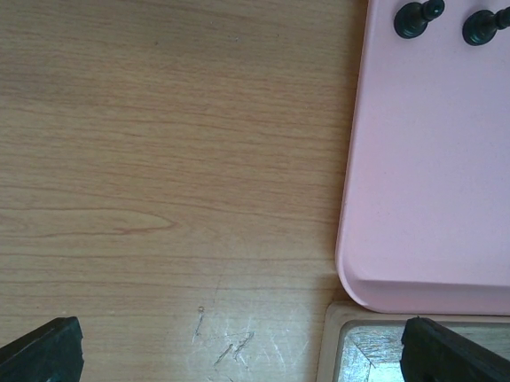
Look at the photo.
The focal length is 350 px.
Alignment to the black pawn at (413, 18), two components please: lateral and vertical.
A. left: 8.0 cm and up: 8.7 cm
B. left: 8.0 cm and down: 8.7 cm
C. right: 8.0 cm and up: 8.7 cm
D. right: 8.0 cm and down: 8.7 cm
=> C
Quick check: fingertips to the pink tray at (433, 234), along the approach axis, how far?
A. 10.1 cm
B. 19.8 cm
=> A
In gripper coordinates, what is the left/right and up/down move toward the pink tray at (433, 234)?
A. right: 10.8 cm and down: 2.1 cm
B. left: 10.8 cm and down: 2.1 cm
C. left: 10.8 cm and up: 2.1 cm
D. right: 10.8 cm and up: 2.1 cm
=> A
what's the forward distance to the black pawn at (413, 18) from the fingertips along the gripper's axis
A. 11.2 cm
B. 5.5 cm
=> A
